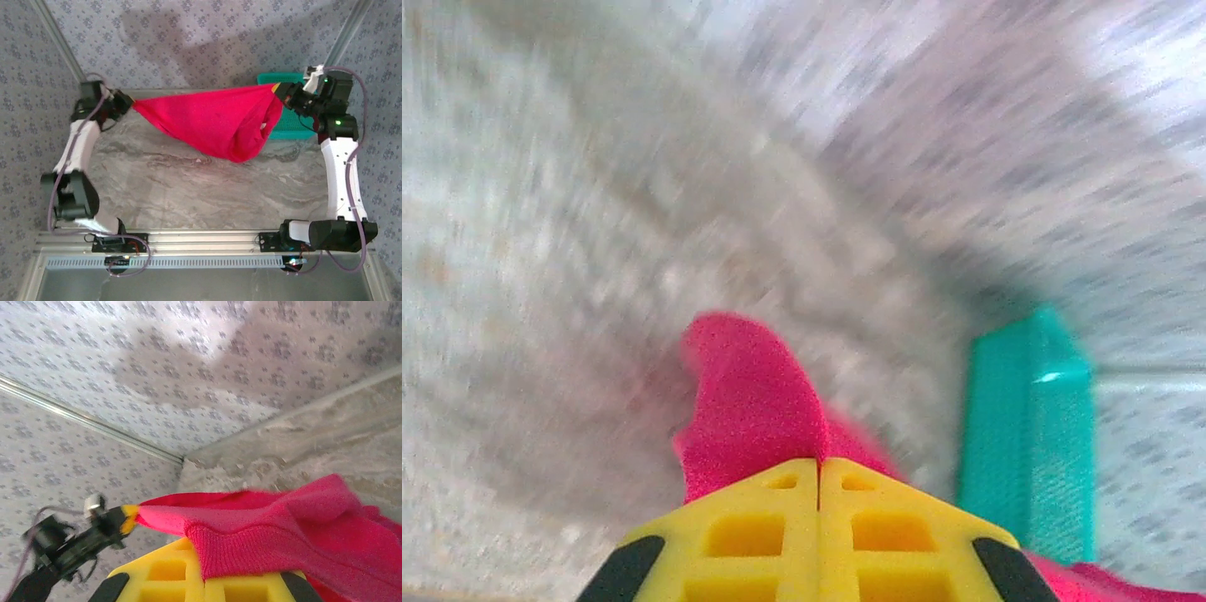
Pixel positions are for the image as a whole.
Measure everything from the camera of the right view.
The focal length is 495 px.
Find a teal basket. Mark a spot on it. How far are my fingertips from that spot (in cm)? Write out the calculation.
Where the fingertips would meet: at (817, 486), depth ≈ 9.3 cm
Teal basket: at (1027, 439), depth ≈ 57.4 cm
Ahead = object depth − fingertip depth = 57.4 − 9.3 = 48.1 cm
Right of the fingertips ≈ 25.3 cm
Down from the fingertips ≈ 12.7 cm
Distance = √(ahead² + right² + down²) = √(48.1² + 25.3² + 12.7²) = 55.8 cm
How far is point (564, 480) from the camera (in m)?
0.285
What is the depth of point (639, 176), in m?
0.344
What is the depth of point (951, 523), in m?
0.066
